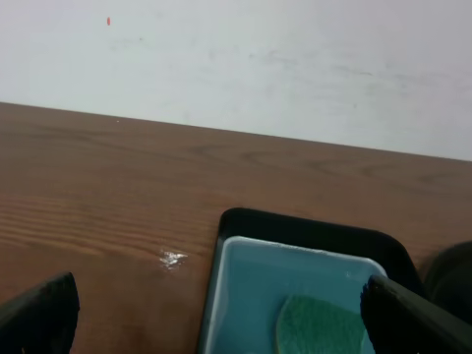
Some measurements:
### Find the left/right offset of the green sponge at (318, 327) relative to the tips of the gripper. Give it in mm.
Right: 75 mm.

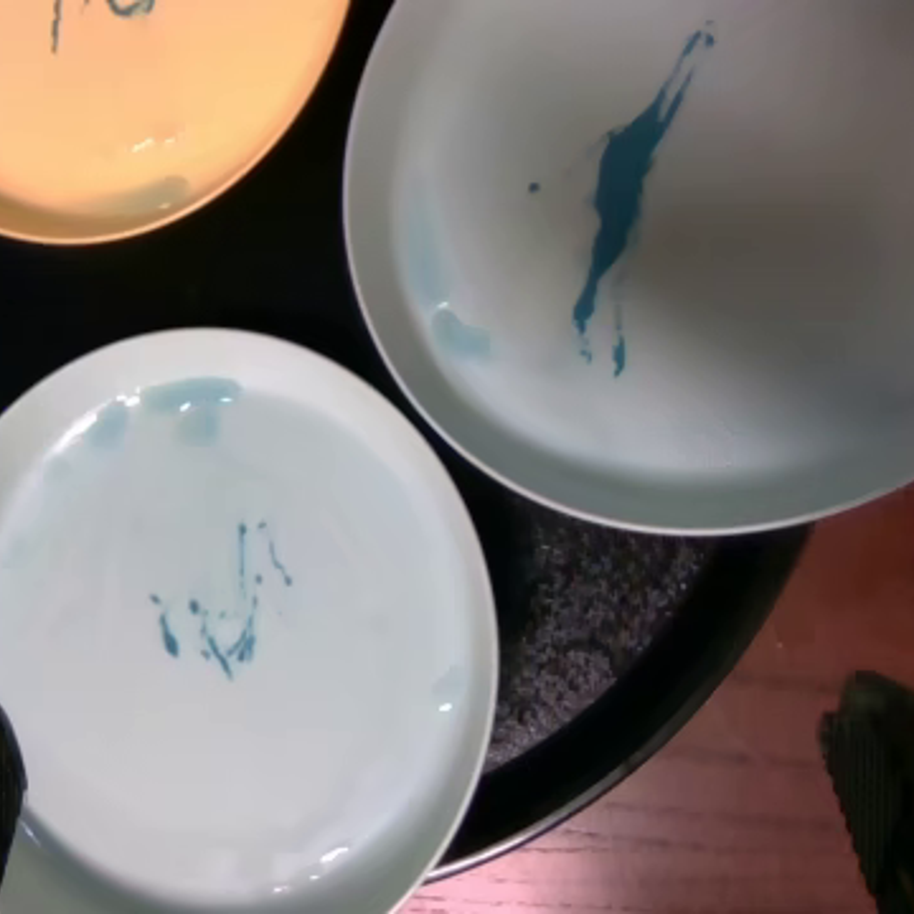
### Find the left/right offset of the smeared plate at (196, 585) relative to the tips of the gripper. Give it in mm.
Left: 63 mm.

